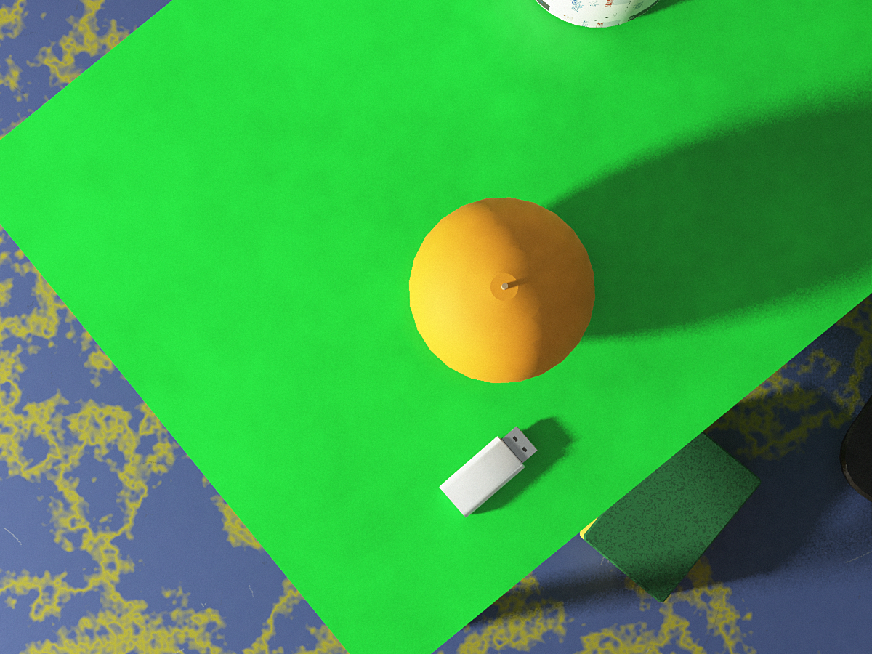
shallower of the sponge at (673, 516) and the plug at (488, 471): the plug
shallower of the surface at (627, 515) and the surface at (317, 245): the surface at (317, 245)
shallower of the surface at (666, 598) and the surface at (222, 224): the surface at (222, 224)
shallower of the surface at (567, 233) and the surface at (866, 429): the surface at (567, 233)
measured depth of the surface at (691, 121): 1050 millimeters
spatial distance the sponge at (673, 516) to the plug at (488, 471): 294 millimeters
